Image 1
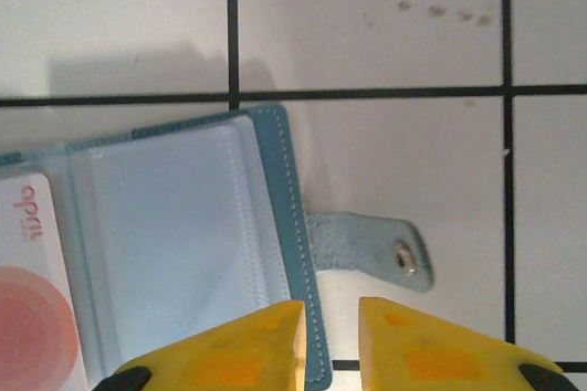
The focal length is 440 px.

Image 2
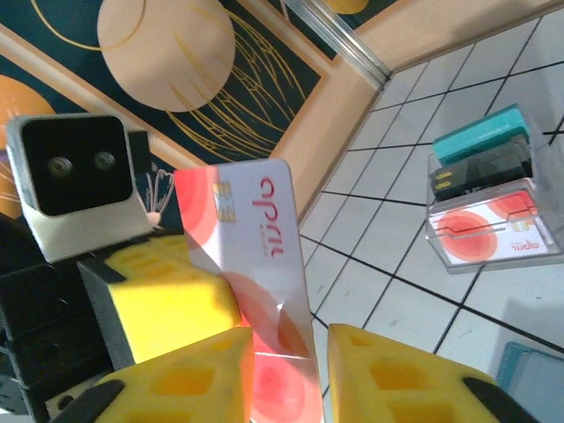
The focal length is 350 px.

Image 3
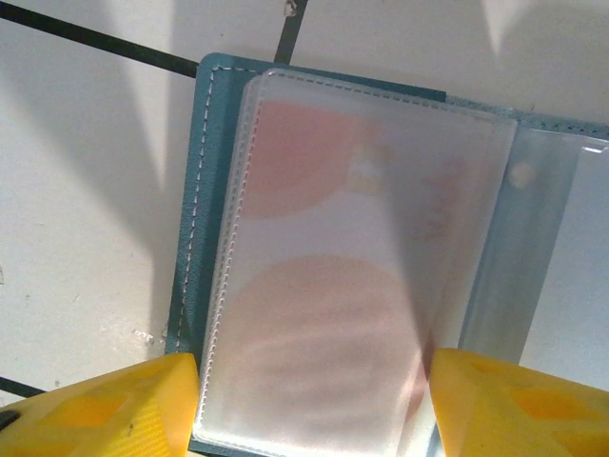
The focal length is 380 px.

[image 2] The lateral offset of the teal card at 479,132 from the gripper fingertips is 0.185 m to the right.
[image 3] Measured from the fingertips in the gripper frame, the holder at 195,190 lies 0.030 m to the left, 0.039 m up and 0.022 m forward.
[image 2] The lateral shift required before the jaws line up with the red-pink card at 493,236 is 0.185 m to the right.
